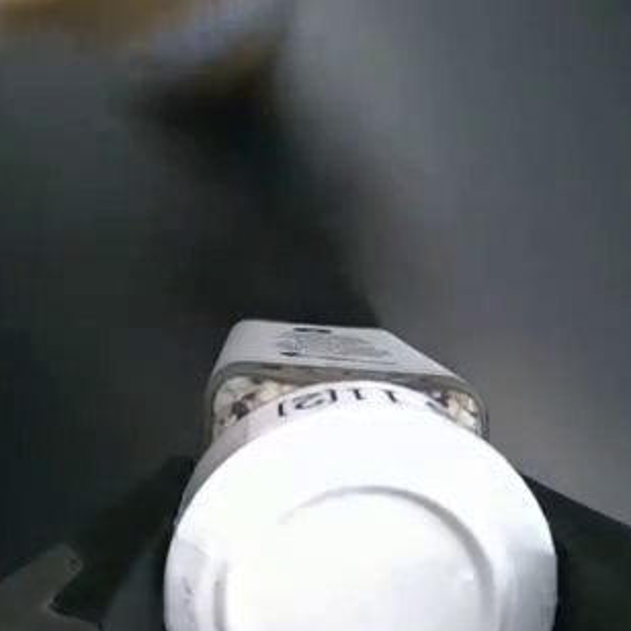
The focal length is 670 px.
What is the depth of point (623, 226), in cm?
18.5
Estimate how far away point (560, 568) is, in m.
0.076
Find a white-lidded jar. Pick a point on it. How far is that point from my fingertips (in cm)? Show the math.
Where the fingertips would meet: at (335, 485), depth ≈ 10.9 cm
White-lidded jar: at (363, 564), depth ≈ 7.7 cm
Forward = object depth - fingertip depth = 7.7 - 10.9 = -3.2 cm
Right of the fingertips ≈ 0.0 cm
Down from the fingertips ≈ 0.4 cm
Straight-line distance = sqrt(forward^2 + right^2 + down^2) = sqrt((-3.2)^2 + 0.0^2 + 0.4^2) = 3.2 cm
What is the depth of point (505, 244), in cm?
18.7
